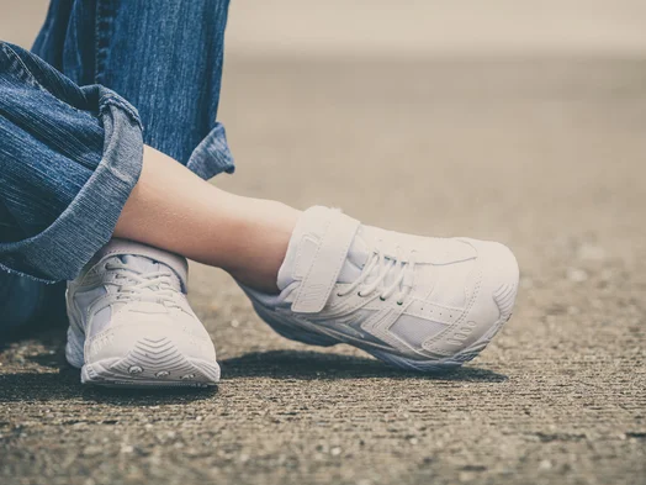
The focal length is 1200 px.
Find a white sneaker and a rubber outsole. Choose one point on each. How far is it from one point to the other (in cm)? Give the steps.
White sneaker: pixel (390, 293), depth ≈ 89.5 cm
Rubber outsole: pixel (387, 356), depth ≈ 91.8 cm
Difference in the image plane ≈ 4.9 cm
Depth difference = 91.8 - 89.5 = 2.3 cm
Distance = √(difference in the image plane² + depth difference²) = √(4.9² + 2.3²) = 5.4 cm
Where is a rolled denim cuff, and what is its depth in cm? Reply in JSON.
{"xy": [212, 154], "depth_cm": 94.4}
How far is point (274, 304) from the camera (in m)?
0.898
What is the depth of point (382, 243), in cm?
90.6
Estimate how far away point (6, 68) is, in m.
0.833
